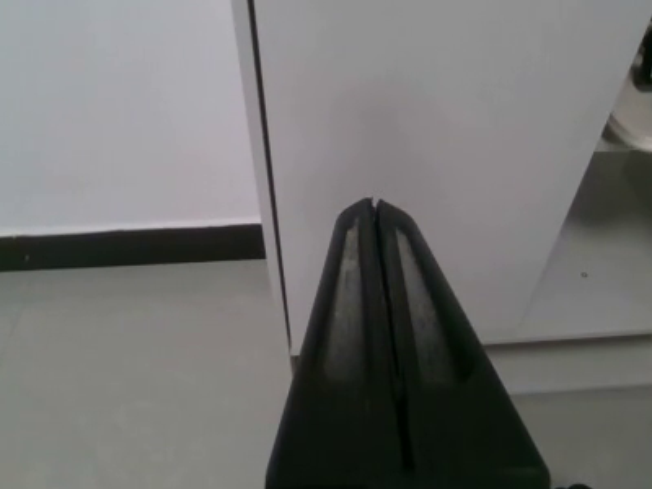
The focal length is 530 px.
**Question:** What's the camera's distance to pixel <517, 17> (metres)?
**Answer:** 0.292 metres

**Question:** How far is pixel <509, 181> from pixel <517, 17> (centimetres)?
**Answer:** 12.1 centimetres

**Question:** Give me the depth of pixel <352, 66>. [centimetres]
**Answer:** 30.6 centimetres

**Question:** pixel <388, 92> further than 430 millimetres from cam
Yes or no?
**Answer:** No

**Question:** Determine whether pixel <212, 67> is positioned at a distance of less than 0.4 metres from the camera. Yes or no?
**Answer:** No

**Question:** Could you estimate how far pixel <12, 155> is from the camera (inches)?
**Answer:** 24.2 inches

